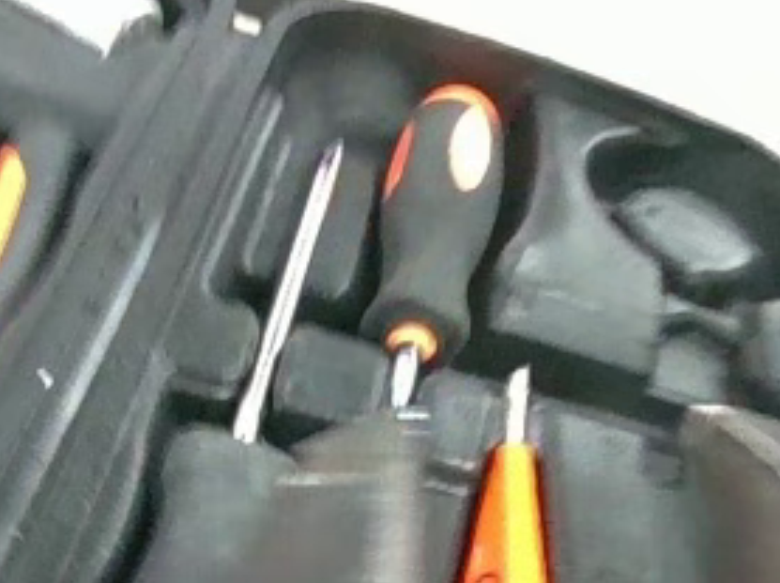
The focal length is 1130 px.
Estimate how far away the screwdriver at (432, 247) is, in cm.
22.4
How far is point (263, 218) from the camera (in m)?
0.21
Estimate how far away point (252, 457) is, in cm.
15.9
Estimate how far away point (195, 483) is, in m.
0.15
